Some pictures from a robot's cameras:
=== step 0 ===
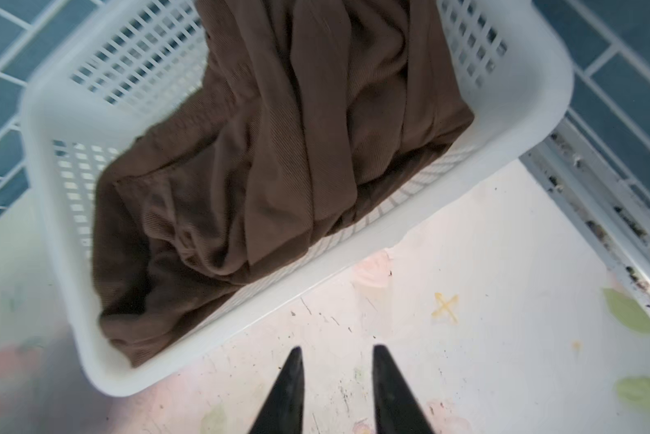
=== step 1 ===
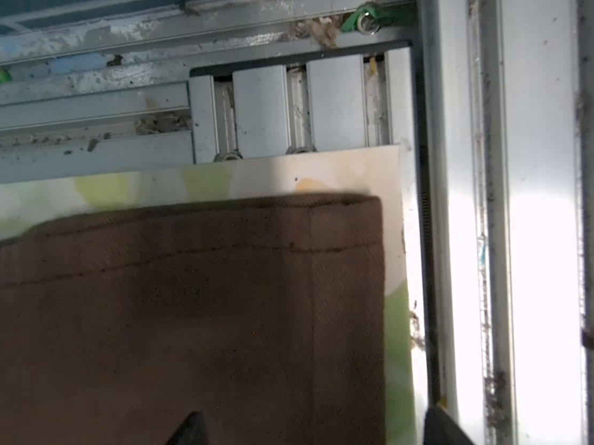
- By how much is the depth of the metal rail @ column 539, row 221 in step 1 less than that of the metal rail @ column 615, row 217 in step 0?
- 5 inches
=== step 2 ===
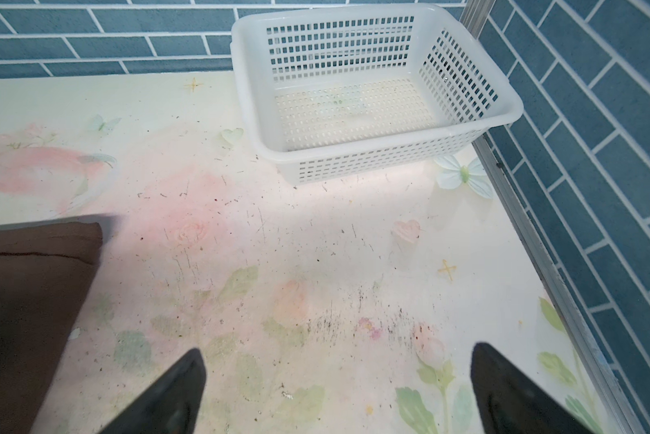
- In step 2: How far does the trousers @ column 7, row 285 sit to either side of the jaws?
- Left 14 inches
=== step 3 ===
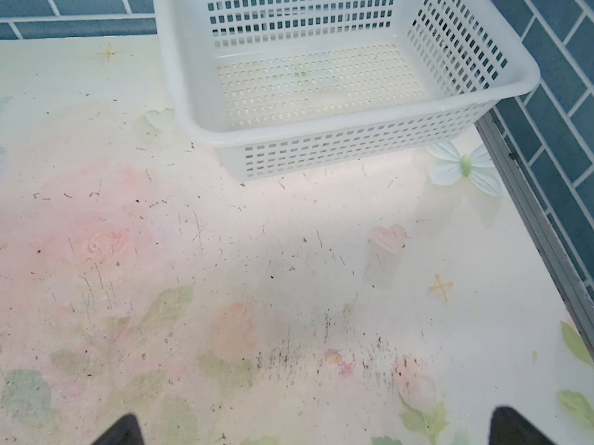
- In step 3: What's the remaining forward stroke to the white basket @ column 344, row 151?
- 12 inches
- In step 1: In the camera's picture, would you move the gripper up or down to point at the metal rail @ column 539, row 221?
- Up
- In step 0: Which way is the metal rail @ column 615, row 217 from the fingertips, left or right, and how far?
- Right 10 inches
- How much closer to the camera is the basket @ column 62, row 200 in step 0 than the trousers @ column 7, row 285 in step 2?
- 2 inches
